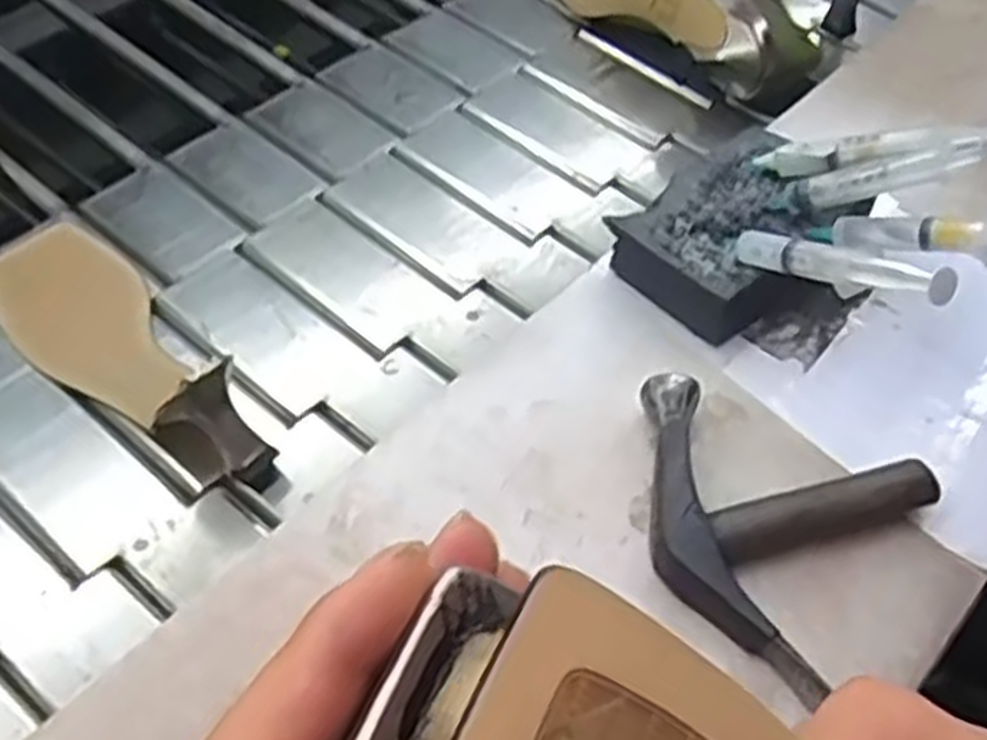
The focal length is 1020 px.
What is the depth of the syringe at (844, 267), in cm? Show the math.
Endpoints: (731, 248), (955, 293)
Real span ≈ 10.3 cm
Span in the image = sqrt((955 - 731)^2 + (293 - 248)^2) = 228 px
Distance from the camera = focal length * real span / span in the image = 1020 * 10.3 / 228 = 46.1 cm
